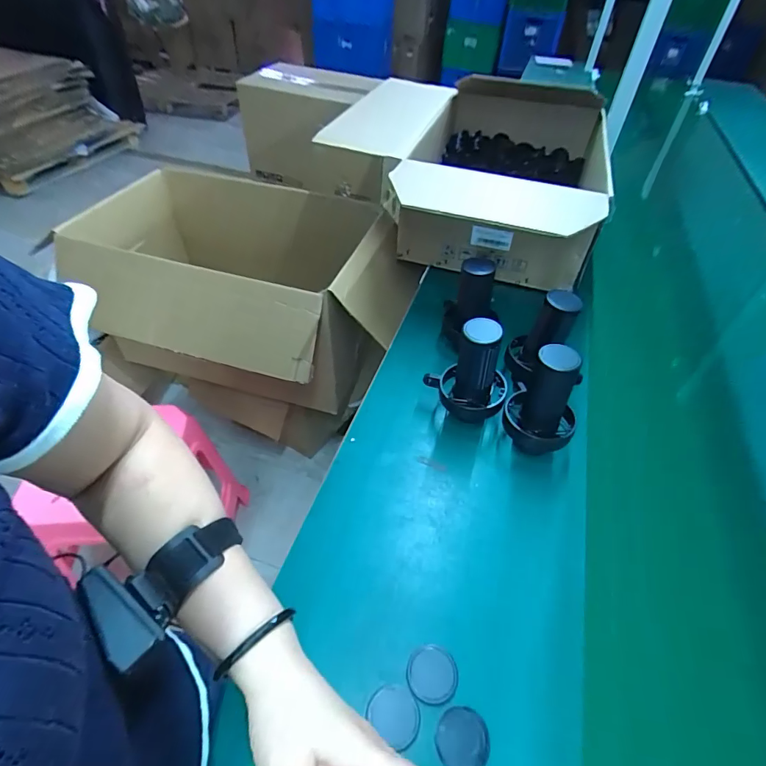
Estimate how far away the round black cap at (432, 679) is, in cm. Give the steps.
Endpoints: (432, 644), (432, 706)
Actual span ~ 6.3 cm
Span in the image = 706 - 644 = 62 px
Focal length ~ 440 px
Distance from the camera = focal length * actual span / span in the image = 440 * 6.3 / 62 = 44.7 cm
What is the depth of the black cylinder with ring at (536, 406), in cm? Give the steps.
Endpoints: (548, 344), (534, 455)
Actual span ~ 15.6 cm
Span in the image = sqrt((548 - 534)**2 + (455 - 344)**2) = 112 px
Distance from the camera = focal length * actual span / span in the image = 440 * 15.6 / 112 = 61.3 cm
